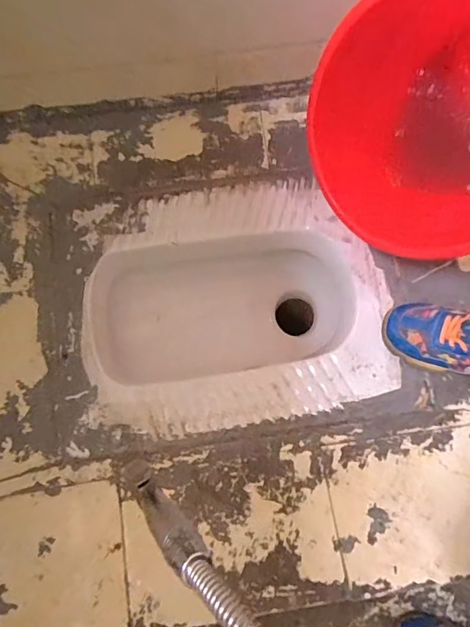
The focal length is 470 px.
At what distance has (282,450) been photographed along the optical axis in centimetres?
67.8

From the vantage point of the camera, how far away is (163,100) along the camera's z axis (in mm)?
778

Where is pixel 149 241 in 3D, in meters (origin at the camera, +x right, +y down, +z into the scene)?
(-0.138, -0.117, 0.756)

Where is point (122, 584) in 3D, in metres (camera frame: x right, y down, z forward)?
(-0.150, 0.360, 0.620)

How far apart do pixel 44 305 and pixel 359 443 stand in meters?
0.518

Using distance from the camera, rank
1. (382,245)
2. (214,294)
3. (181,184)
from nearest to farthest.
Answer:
1. (382,245)
2. (181,184)
3. (214,294)

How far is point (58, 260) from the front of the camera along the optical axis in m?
0.735

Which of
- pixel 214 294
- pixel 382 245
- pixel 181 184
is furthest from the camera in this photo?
pixel 214 294

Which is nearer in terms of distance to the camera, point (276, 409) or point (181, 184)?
point (276, 409)

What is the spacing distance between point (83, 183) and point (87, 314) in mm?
220

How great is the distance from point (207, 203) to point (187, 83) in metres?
0.194

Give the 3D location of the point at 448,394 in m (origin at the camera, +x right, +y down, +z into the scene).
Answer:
(0.321, 0.122, 0.700)

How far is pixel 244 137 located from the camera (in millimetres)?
791

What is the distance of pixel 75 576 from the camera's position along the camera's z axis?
0.620m

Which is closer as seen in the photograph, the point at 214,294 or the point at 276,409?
the point at 276,409

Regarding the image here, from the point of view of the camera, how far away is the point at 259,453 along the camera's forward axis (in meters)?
0.677

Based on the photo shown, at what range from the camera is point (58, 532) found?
2.086 feet

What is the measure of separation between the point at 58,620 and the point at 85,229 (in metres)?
0.554

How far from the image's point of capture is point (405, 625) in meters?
0.750

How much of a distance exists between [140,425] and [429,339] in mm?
438

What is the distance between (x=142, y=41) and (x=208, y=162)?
20.0 cm

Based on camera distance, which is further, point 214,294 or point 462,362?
point 214,294

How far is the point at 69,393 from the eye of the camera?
68.9 cm
